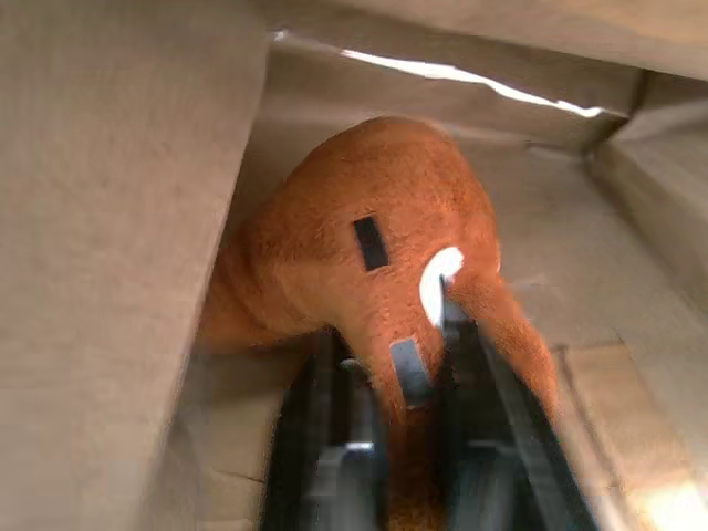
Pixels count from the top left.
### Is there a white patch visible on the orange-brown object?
Yes, there is.

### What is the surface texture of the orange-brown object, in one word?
Fuzzy

### What's the distance to the spot at pixel (x=388, y=170) from the camera position in centimetres? Just the number.
9.3

### Less than 3.8 cm from the camera: is that where the spot at pixel (x=362, y=341) is?
No.

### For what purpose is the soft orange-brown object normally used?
Play or cuddling

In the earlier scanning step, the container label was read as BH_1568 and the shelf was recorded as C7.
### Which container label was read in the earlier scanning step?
The container label was read as BH_1568.

